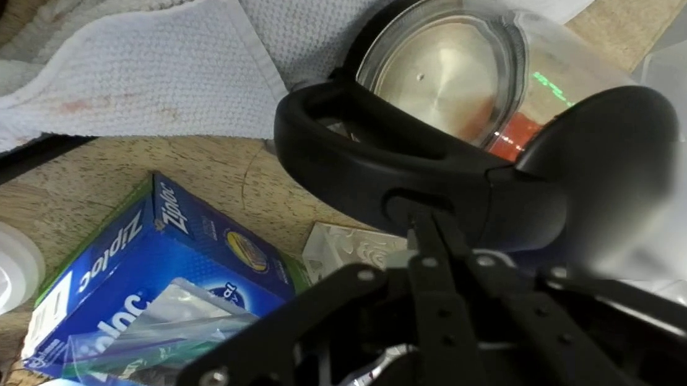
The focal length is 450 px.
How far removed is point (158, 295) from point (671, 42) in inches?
25.71

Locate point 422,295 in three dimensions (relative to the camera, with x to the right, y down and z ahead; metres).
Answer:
(0.018, 0.024, 0.104)

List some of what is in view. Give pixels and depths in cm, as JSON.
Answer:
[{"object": "oval button", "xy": [398, 208], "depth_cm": 19.9}, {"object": "white cloth", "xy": [155, 83], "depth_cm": 26.0}, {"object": "handle", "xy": [348, 163], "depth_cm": 20.4}, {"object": "blue Ziploc box", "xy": [198, 255], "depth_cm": 29.0}]

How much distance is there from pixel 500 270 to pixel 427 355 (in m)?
0.049

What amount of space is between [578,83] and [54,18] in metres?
0.279

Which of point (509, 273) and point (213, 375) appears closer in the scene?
point (213, 375)

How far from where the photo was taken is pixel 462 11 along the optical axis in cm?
26.8

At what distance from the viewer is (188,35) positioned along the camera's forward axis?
25.0cm

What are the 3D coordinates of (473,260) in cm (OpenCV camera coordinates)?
(3.6, 1.9, 12.7)

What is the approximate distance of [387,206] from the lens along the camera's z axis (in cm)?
20.2

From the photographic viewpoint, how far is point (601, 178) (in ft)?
0.690

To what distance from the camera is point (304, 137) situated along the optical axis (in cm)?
21.8

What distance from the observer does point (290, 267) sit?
393 millimetres

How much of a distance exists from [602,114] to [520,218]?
6.0 centimetres

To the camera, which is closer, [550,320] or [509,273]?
[550,320]

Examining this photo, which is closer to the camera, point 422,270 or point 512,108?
point 422,270

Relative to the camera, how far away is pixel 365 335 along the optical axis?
0.123m

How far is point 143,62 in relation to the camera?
0.810ft
